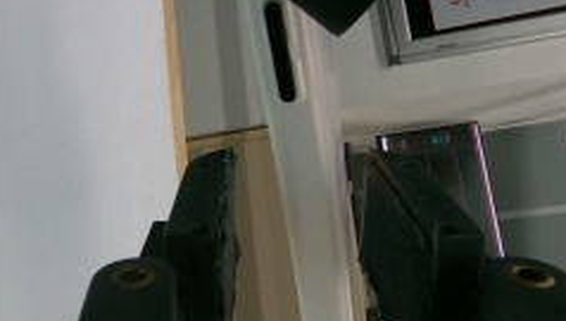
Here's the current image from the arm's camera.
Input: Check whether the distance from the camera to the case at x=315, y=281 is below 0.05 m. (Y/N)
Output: N
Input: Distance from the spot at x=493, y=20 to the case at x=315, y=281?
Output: Straight line: 1.56 m.
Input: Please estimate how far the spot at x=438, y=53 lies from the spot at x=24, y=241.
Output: Around 1.39 m, point to point.
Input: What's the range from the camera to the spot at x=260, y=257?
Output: It's roughly 1.50 m from the lens.
